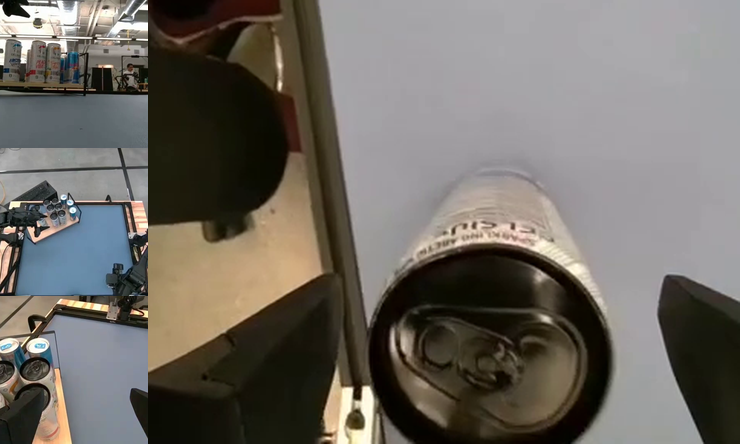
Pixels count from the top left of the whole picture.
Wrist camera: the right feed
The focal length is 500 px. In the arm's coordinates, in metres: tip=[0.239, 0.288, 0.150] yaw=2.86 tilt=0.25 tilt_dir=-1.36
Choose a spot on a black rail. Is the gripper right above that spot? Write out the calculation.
Black rail: at (327, 166)
Spot straight below the gripper: (519, 216)
Gap right in the picture ≈ -0.091 m
Gap up in the picture ≈ 0.023 m
Picture right, in the arm's axes = (cos(yaw), sin(yaw)) = (cos(2.86), sin(2.86)) = (-0.961, 0.278)
Picture up, in the arm's axes = (-sin(yaw), cos(yaw)) = (-0.278, -0.961)
Move = gap right × picture right + gap up × picture up = -0.091 × (-0.961, 0.278) + 0.023 × (-0.278, -0.961) = (0.081, -0.047) m
Target = tip + move = (0.239, 0.288) + (0.081, -0.047) = (0.320, 0.241) m
Length of the move = √(0.081² + (-0.047)²) = 0.094 m
Lined up (within 0.02 m)? 0.094 ≥ 0.02, so no
